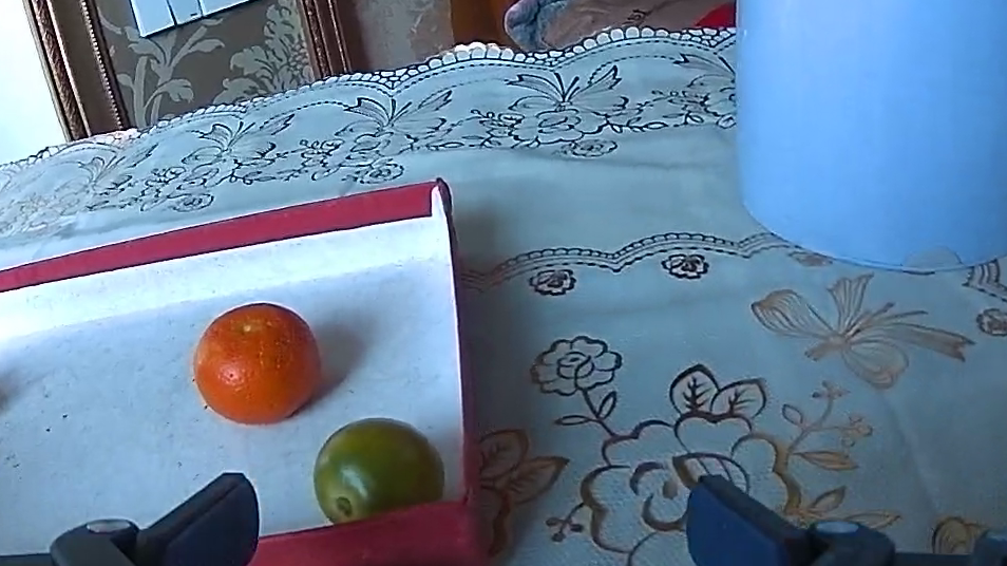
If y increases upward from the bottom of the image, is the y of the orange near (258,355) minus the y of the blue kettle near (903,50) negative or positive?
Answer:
negative
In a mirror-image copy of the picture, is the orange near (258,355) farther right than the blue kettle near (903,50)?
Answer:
yes
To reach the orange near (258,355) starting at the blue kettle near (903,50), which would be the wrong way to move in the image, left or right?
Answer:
right
